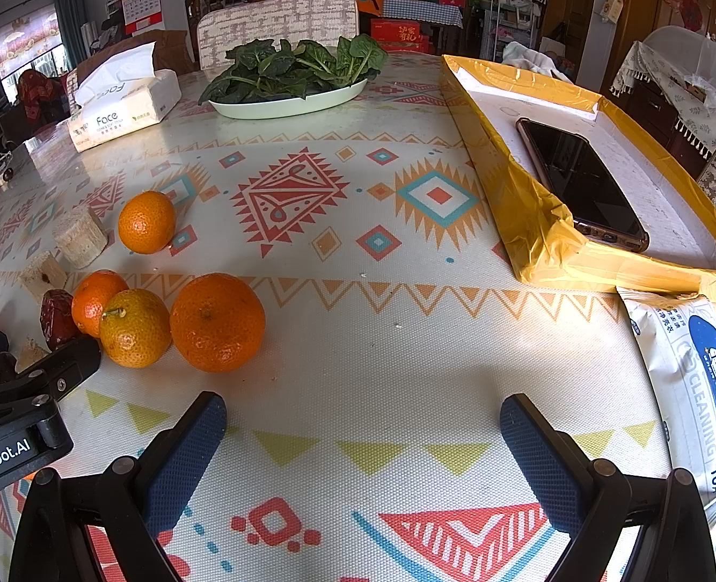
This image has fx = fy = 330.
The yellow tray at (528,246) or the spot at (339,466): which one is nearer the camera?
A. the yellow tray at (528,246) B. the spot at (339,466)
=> B
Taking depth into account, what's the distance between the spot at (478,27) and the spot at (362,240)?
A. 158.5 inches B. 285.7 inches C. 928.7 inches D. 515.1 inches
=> A
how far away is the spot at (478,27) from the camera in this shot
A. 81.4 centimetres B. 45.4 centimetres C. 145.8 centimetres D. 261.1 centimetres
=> D
